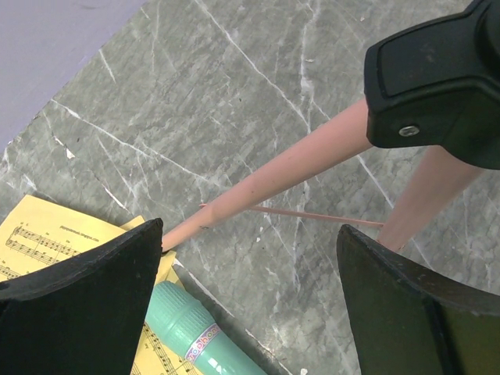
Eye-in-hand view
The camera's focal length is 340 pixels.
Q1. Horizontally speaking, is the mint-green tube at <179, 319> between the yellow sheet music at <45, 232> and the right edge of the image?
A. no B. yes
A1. B. yes

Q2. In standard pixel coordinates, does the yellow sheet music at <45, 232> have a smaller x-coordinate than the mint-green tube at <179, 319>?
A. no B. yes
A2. B. yes

